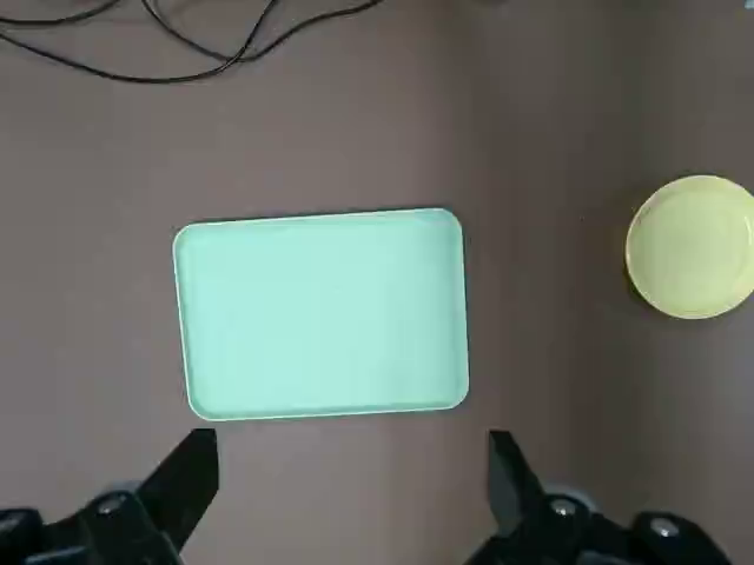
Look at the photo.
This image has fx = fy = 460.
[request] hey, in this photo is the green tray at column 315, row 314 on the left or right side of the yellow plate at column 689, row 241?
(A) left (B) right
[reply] (A)
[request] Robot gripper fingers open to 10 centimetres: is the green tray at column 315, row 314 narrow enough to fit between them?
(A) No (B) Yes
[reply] (A)
